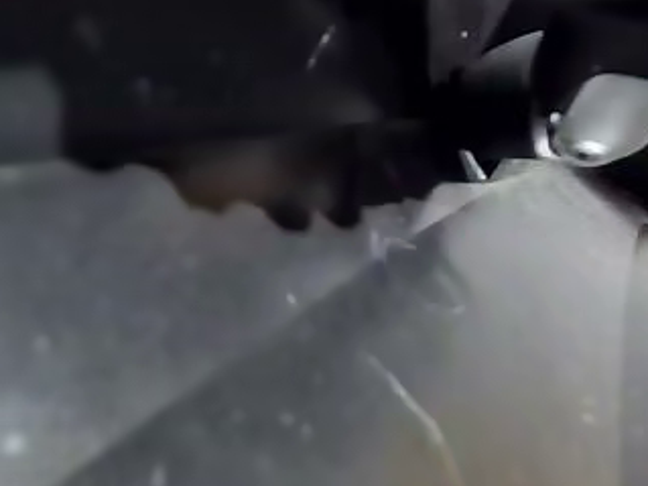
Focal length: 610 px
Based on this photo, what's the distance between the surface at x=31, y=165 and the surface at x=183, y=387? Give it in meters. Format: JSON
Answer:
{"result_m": 0.044}
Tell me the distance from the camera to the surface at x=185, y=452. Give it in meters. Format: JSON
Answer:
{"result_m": 0.087}
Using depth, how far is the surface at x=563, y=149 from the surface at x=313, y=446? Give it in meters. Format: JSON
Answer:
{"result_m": 0.081}
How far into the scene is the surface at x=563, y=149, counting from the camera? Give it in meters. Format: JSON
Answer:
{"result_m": 0.136}
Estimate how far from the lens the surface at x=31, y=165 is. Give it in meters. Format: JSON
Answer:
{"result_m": 0.087}
